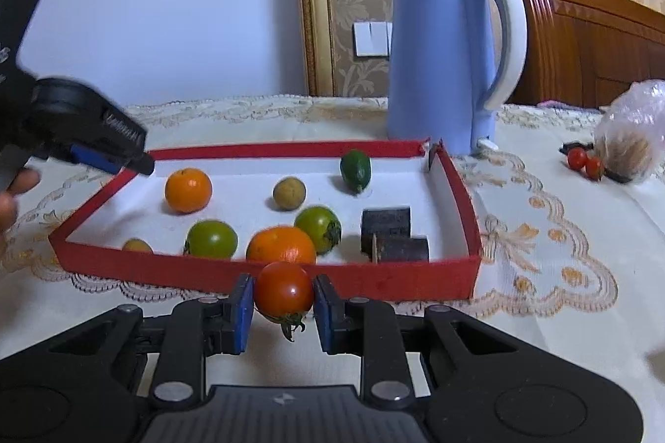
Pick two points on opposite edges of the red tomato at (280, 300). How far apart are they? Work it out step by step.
True size ≈ 2.1 cm
Edge pixels: (265, 317), (306, 274)
Size in the image = √((306 − 265)² + (317 − 274)²) = 59 px
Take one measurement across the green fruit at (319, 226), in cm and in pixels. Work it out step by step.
True size ≈ 3.4 cm
Edge pixels: (305, 208), (335, 245)
Size in the image = √((335 − 305)² + (245 − 208)²) = 48 px
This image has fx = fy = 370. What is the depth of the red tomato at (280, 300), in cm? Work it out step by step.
Depth = focal length × true size ÷ size in the image = 370 × 2.1 ÷ 59 = 13.2 cm
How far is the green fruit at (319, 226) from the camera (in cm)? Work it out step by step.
Depth = focal length × true size ÷ size in the image = 370 × 3.4 ÷ 48 = 26.2 cm
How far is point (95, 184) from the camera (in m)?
0.429
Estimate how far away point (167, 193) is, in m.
0.331
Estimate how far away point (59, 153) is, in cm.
20.7
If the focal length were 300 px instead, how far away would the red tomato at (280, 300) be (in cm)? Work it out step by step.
Depth = focal length × true size ÷ size in the image = 300 × 2.1 ÷ 59 = 10.7 cm
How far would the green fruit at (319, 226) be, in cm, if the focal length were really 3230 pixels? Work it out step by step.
Depth = focal length × true size ÷ size in the image = 3230 × 3.4 ÷ 48 = 228.8 cm
